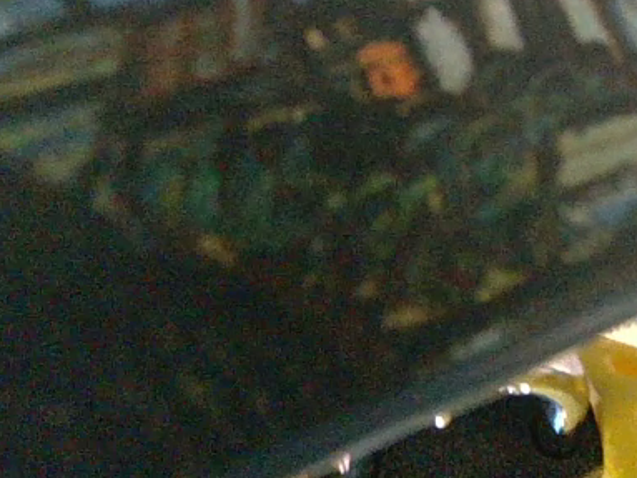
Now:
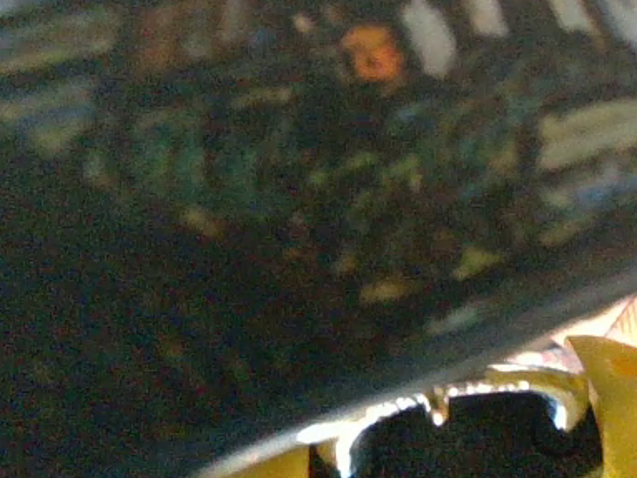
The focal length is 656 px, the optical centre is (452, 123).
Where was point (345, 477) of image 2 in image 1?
moved
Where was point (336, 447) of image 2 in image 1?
moved
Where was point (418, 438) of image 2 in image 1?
on the gripper
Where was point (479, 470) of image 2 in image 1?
on the gripper
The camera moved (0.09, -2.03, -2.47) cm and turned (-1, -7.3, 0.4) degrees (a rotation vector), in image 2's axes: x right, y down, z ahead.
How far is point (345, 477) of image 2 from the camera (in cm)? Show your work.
Match in image 1: it moved, so can't triangulate
Depth ≈ 5.8 cm
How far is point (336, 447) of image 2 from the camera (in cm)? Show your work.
Match in image 1: it moved, so can't triangulate
Depth ≈ 5.9 cm
